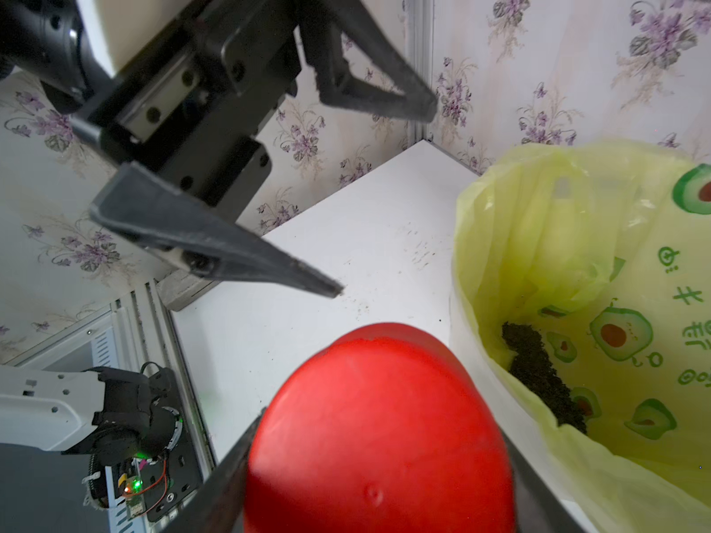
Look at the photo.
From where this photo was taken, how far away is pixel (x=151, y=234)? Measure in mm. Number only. 104
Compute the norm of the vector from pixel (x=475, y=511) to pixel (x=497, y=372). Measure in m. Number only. 0.114
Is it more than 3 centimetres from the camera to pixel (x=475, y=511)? yes
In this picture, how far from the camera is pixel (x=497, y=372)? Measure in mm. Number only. 168
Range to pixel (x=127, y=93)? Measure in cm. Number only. 10.3
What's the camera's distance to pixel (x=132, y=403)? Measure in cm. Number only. 39.1
